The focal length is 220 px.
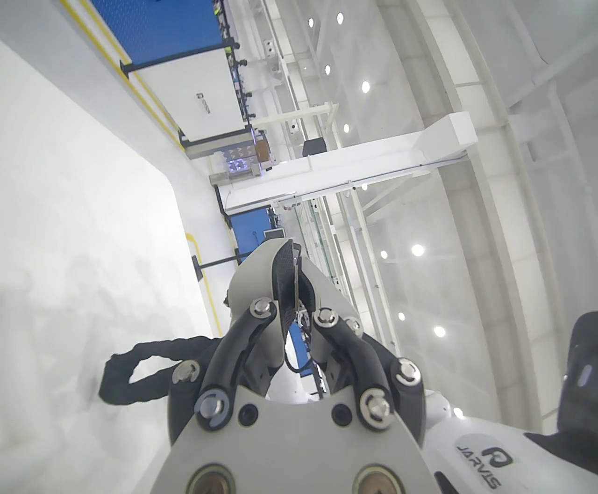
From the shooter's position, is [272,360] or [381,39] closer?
[272,360]

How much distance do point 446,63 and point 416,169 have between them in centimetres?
167.3

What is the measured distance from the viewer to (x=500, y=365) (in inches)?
150.32

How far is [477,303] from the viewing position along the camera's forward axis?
401.4cm

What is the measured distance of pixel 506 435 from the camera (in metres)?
0.283

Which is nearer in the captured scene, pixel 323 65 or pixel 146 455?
pixel 146 455

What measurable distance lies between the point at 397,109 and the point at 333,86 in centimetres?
202.9

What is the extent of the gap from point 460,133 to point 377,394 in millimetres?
4523

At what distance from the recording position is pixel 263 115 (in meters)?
5.178

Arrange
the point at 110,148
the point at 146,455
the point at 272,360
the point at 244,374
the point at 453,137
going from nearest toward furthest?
the point at 244,374
the point at 272,360
the point at 146,455
the point at 110,148
the point at 453,137

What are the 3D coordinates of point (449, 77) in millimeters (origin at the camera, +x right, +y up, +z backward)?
(2431, 2847, -3303)

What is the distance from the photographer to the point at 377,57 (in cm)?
426.7

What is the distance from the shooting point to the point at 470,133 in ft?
10.811

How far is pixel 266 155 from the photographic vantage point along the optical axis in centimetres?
453.6

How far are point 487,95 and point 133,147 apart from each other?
5014 millimetres

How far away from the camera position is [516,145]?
3233mm

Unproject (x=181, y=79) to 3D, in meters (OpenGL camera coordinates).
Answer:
(-1.272, 1.972, -2.356)
